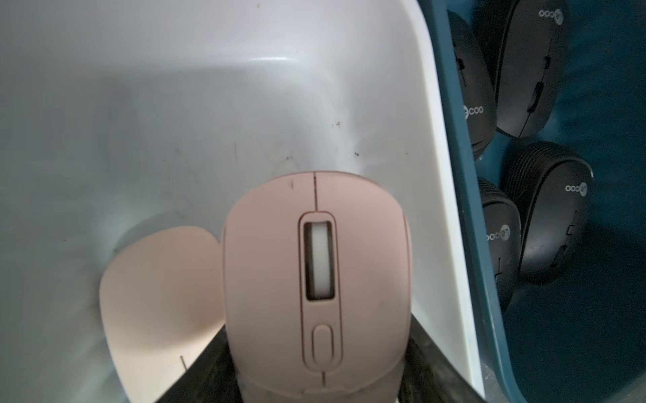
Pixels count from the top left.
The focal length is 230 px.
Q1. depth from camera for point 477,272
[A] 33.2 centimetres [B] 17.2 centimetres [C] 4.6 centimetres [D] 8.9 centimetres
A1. [D]

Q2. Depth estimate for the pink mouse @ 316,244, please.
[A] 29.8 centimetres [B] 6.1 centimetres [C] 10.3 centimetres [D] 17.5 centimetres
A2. [B]

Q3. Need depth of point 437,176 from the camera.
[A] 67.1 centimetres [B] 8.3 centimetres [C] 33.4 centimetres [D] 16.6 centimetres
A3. [B]

